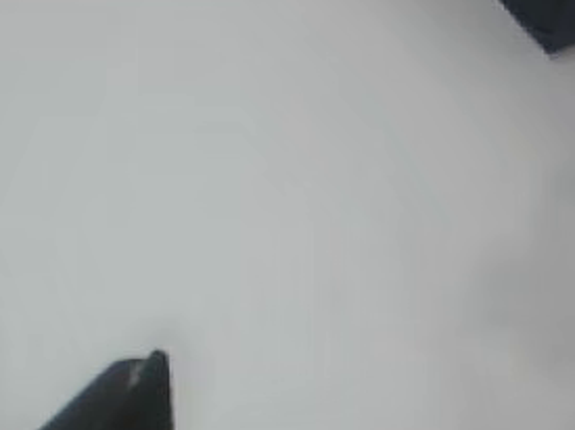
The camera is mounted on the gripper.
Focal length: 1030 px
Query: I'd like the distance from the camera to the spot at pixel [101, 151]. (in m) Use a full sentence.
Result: The distance between the camera and the spot at pixel [101, 151] comes out to 0.415m.
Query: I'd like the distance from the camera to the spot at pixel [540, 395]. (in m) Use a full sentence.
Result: The distance between the camera and the spot at pixel [540, 395] comes out to 0.335m.
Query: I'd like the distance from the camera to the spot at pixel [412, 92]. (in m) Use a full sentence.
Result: The distance between the camera and the spot at pixel [412, 92] comes out to 0.409m.
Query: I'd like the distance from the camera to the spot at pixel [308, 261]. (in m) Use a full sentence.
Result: The distance between the camera and the spot at pixel [308, 261] comes out to 0.374m.
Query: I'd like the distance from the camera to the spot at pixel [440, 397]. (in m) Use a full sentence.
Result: The distance between the camera and the spot at pixel [440, 397] comes out to 0.340m.
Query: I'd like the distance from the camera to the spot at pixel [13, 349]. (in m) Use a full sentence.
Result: The distance between the camera and the spot at pixel [13, 349] comes out to 0.373m.
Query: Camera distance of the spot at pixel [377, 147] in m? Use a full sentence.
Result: In this image, the depth of the spot at pixel [377, 147] is roughly 0.397m.
